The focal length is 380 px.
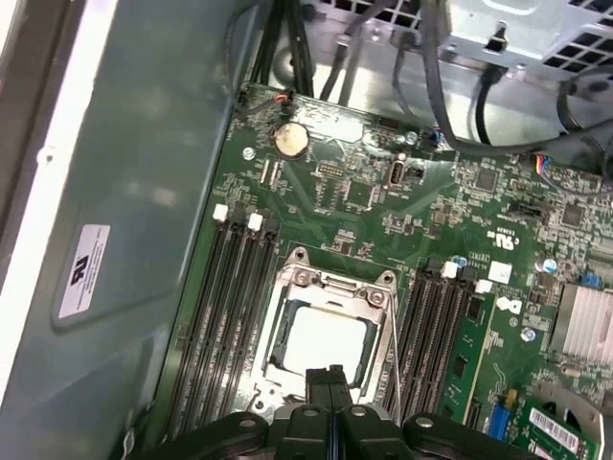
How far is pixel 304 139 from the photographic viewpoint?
0.229 m

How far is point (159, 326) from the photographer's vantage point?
21.2cm

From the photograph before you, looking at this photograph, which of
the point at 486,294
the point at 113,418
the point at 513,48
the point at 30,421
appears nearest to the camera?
the point at 30,421

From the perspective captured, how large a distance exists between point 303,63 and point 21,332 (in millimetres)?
219

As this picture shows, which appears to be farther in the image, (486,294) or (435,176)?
(435,176)

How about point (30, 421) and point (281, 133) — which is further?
point (281, 133)

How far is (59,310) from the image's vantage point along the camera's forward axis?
114 millimetres

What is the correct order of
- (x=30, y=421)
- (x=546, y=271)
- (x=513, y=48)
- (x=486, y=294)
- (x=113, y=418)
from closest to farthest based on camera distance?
(x=30, y=421) → (x=513, y=48) → (x=113, y=418) → (x=486, y=294) → (x=546, y=271)

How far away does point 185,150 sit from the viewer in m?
0.181

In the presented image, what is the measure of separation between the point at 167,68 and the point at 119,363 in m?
0.129

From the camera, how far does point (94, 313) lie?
135mm

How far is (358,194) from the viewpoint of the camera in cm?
23.4

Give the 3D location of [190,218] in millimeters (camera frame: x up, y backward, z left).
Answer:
(9, -216, 65)

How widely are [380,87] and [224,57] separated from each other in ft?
0.346

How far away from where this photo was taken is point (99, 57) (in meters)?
0.084

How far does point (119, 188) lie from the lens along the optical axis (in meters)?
0.129

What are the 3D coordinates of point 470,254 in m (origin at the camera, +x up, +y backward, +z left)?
(-0.013, -0.233, -0.102)

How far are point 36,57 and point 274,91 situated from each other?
0.166m

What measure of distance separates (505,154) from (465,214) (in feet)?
0.144

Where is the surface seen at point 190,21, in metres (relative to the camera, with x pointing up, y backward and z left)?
(0.084, -0.149, 0.045)

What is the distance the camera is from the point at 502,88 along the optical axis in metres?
0.250

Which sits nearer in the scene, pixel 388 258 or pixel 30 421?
pixel 30 421

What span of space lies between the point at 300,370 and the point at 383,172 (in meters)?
0.129
